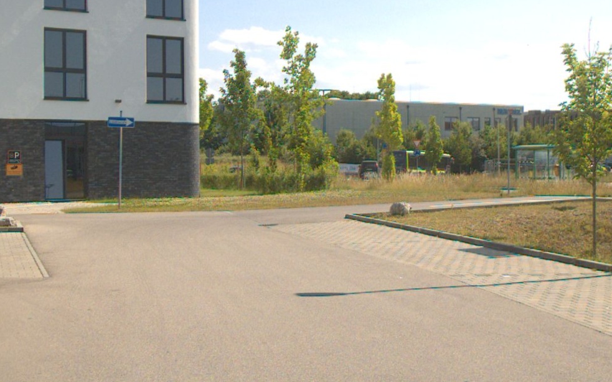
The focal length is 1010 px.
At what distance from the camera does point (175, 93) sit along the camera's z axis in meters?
40.2

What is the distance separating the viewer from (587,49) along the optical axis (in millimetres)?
23664

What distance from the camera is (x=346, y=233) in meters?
22.4

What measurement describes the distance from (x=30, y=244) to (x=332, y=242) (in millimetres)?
5781

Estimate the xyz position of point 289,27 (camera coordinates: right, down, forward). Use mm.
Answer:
(-713, -6797, 43665)

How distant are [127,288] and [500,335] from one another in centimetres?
487

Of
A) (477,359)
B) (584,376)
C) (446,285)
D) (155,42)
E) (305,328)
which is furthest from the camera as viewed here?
(155,42)

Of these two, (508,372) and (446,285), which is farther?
(446,285)

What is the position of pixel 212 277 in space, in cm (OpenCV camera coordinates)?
(-123, 109, 1333)

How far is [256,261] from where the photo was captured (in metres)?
15.8

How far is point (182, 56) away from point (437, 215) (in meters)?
16.9

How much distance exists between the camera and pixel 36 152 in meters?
36.5

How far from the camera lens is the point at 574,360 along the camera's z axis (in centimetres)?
796

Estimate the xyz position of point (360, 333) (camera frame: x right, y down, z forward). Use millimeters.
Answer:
(490, 1226, 9179)

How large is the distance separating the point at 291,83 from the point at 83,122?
991cm

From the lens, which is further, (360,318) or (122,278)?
(122,278)

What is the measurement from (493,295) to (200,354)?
16.4ft

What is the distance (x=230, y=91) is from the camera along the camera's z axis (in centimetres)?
4925

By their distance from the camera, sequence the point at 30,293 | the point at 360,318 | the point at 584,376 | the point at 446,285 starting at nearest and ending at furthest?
1. the point at 584,376
2. the point at 360,318
3. the point at 30,293
4. the point at 446,285

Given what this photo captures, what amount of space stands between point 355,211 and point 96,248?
12.4m

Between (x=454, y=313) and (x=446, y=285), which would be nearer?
(x=454, y=313)

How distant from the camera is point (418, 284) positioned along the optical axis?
510 inches

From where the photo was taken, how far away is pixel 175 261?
1564cm
